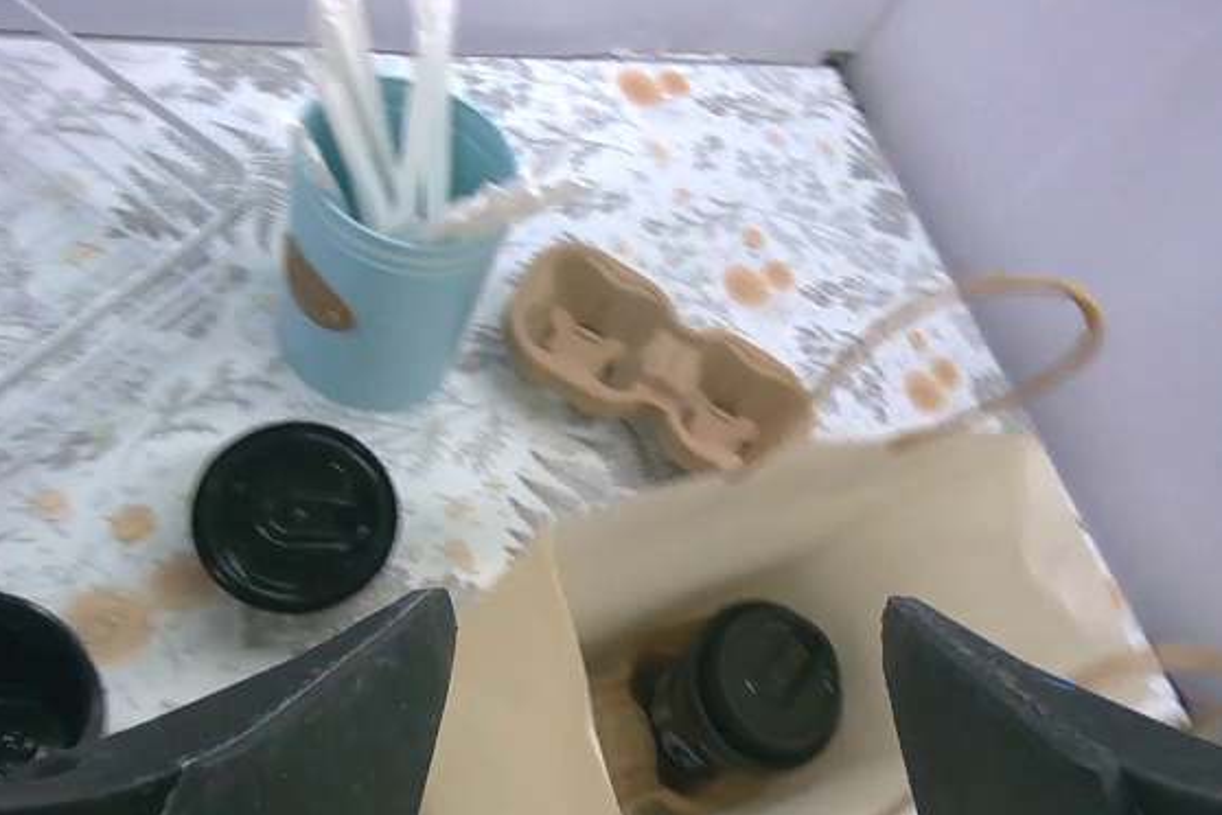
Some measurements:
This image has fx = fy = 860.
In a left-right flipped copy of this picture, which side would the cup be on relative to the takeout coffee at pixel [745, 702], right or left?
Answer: Right
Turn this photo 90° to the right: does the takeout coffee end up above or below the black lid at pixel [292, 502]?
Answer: Below
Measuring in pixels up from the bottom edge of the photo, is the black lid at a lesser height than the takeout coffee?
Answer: No
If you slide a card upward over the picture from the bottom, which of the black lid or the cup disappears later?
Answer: The cup
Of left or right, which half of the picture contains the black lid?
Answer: Left
